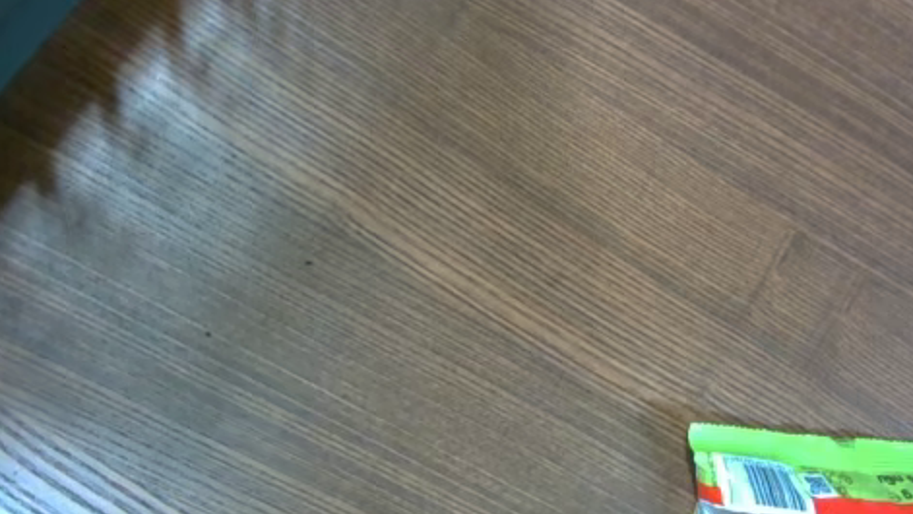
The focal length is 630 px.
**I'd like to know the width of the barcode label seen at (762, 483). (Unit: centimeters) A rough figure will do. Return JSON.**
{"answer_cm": 2}

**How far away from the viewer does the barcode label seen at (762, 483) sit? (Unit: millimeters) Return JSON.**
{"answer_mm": 255}

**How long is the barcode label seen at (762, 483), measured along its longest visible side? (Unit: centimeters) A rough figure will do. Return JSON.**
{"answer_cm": 3}

